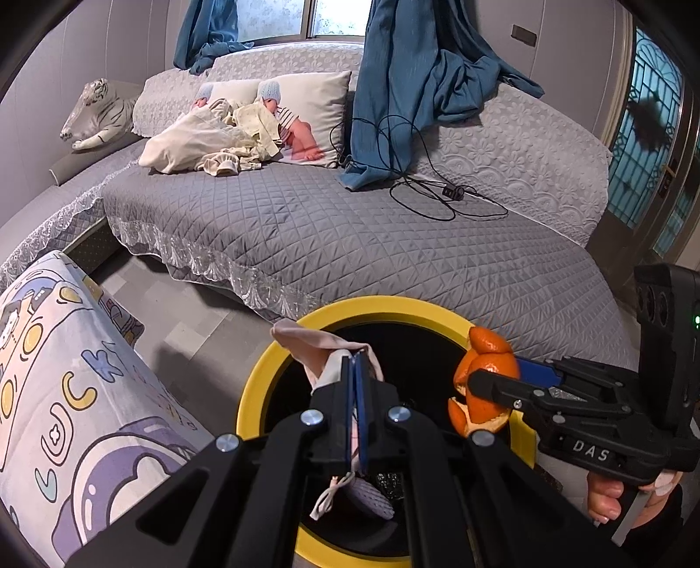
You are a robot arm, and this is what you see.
How far does point (248,215) lie from the point of view of this shot? 21.9 inches
Where along the depth axis is the grey quilted sofa at (350,236), counting from the camera? 20.5 inches
depth from camera for the blue curtain at (407,88) 27.0 inches
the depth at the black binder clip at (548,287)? I don't see any black binder clip in this image.
